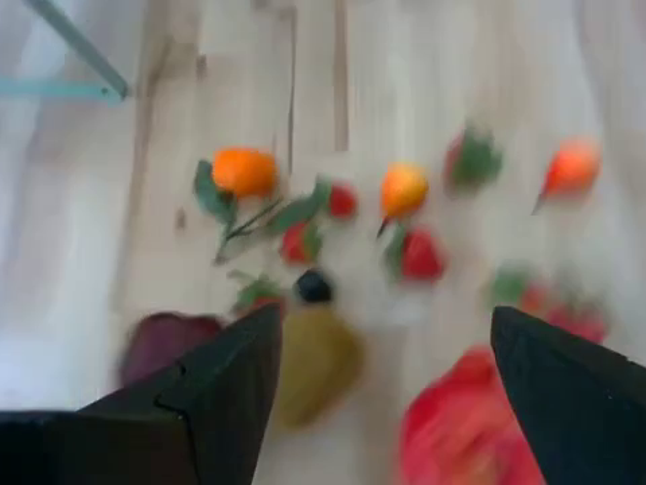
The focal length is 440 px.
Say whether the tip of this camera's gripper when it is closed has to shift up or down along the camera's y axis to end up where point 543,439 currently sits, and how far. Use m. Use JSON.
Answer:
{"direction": "down", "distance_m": 0.018}

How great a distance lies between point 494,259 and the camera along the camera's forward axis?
273 mm

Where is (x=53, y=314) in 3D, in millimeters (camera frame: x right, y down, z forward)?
(-193, 52, 321)

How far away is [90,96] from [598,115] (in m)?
0.408

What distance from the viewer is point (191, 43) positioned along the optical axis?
39.1 centimetres

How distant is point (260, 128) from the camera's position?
13.56 inches

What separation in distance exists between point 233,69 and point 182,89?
4.6 cm

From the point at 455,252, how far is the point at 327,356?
4.46 inches

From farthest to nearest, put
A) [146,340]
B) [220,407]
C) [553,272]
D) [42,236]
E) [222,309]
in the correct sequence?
[42,236]
[222,309]
[553,272]
[146,340]
[220,407]

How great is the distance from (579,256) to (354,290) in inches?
5.64

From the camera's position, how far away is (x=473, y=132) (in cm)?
30.8

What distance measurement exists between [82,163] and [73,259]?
3.29 inches

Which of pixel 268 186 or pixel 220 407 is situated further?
pixel 268 186

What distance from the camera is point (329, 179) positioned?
31.4 centimetres

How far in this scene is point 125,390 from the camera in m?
0.067

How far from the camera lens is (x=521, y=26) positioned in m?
0.333

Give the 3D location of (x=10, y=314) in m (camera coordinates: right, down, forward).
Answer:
(-0.228, 0.053, 0.328)

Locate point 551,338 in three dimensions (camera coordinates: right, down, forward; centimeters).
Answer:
(4.4, 1.9, 8.2)

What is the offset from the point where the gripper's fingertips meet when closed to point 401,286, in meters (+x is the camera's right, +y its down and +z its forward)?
(0.034, 0.008, 0.170)

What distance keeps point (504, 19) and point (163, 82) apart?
11.27 inches

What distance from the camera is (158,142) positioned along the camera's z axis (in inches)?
14.13

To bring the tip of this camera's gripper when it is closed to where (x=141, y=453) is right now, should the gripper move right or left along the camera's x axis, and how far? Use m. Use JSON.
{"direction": "left", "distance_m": 0.037}

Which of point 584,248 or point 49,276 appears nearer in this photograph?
point 584,248

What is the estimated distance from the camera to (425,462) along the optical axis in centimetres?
18.6

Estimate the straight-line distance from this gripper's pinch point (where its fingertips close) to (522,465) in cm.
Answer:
12.0

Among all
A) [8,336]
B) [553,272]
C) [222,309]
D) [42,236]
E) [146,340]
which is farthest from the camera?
[42,236]

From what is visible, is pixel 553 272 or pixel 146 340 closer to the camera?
pixel 146 340
